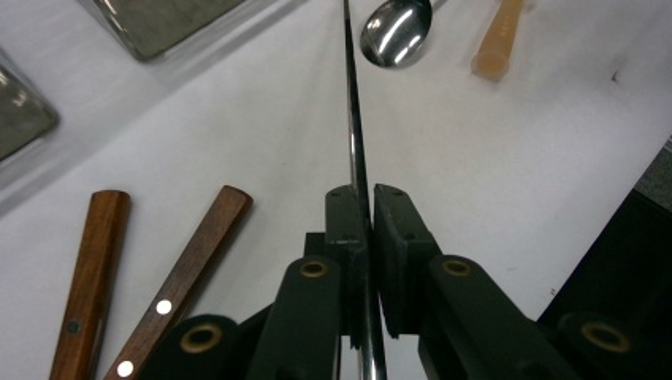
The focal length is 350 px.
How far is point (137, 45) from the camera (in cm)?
18.6
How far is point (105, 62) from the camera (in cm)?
19.9
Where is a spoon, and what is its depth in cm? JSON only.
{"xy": [395, 30], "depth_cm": 21.0}
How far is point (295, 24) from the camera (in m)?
0.216
